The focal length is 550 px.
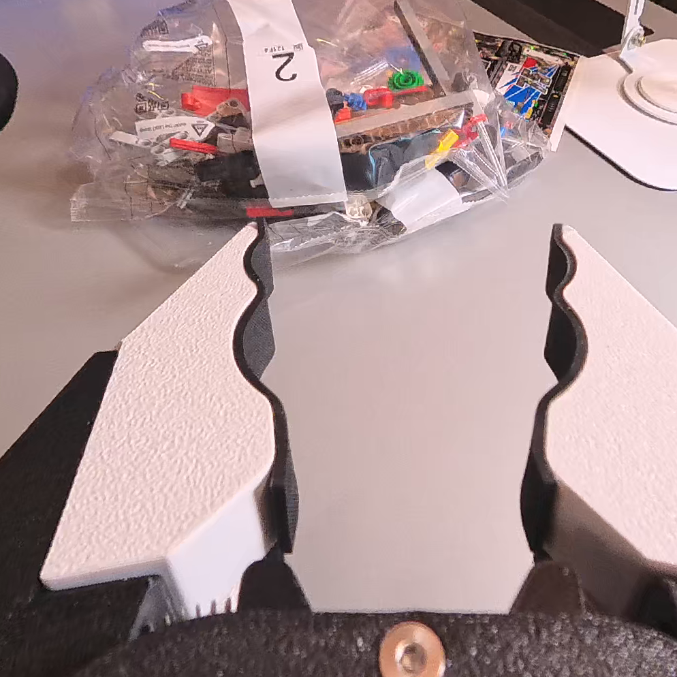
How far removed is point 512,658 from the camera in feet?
0.169

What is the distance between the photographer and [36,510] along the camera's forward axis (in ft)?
0.246

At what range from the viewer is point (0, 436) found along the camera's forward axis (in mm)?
254

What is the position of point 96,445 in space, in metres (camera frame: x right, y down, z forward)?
(-0.031, 0.013, 0.082)

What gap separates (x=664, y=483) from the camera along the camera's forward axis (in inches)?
2.63

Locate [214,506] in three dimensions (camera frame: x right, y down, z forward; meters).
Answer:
(-0.014, 0.019, 0.072)

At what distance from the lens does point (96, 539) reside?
0.233ft

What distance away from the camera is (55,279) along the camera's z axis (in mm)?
303

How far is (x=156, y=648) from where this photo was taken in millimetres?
57

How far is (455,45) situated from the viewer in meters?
0.317

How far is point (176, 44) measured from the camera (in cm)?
32.2
